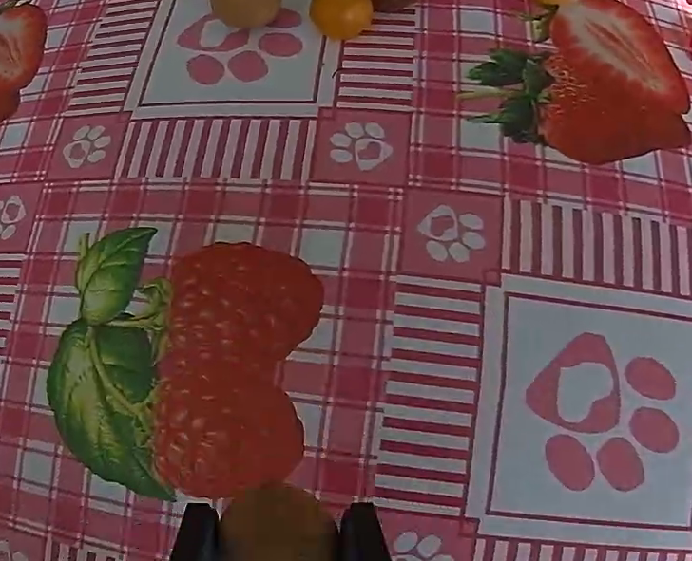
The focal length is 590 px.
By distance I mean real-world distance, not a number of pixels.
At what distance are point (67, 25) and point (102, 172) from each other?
8.9 centimetres

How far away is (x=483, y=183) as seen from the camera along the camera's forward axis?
0.574 feet

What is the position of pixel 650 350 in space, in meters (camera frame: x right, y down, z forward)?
(0.090, 0.017, 0.155)

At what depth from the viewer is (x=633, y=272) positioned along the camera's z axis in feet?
0.534

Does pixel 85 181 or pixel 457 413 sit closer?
pixel 457 413

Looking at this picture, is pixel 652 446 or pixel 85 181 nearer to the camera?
pixel 652 446

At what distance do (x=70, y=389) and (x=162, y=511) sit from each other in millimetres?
49

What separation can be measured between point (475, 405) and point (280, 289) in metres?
0.064

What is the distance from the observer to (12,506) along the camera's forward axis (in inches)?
6.07

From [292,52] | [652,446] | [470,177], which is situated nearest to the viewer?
[652,446]

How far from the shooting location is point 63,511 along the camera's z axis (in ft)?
0.501

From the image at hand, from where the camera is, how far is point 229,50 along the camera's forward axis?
0.202 metres

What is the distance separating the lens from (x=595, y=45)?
191 mm

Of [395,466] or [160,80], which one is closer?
[395,466]

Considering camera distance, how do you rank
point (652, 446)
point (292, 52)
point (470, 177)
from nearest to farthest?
point (652, 446)
point (470, 177)
point (292, 52)

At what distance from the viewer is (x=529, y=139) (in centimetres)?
18.0

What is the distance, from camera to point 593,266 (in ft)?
0.539

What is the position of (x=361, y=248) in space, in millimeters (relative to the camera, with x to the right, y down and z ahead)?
(5, -9, 171)

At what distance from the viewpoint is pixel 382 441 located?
0.502 feet

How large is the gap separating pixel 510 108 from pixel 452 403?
0.098 meters

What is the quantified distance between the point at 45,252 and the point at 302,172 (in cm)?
9.2

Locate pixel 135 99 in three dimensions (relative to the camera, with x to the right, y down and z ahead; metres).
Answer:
(-0.075, -0.069, 0.199)

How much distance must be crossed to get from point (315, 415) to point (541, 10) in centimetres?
16.9
